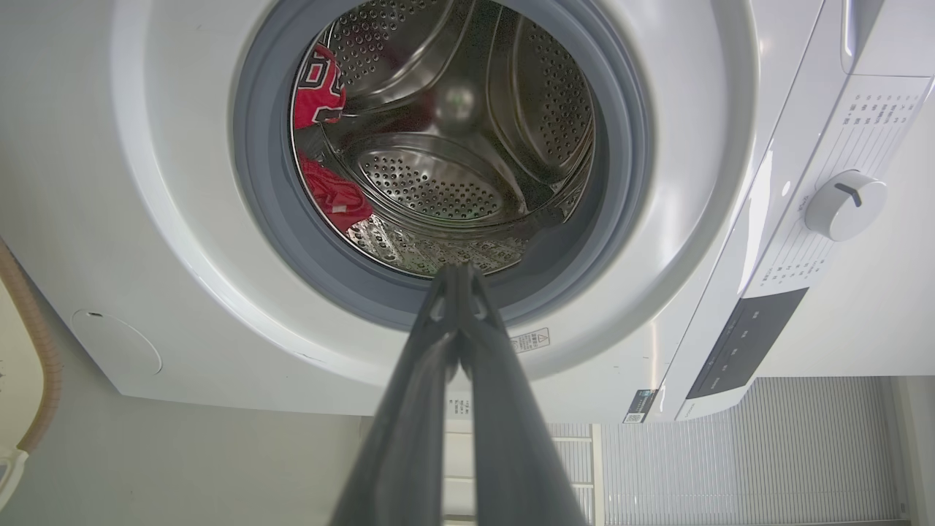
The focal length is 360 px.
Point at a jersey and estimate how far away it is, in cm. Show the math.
Pixel: (315, 88)
Opposite edges: (317, 122), (323, 46)
Span in the image = √((323 - 317)² + (122 - 46)²) = 76 px
Real span ≈ 8.1 cm
Depth = focal length · real span / span in the image = 360 · 8.1 / 76 = 38.4 cm
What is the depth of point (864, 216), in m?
0.28
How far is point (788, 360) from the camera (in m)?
0.43
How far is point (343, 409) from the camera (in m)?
0.45
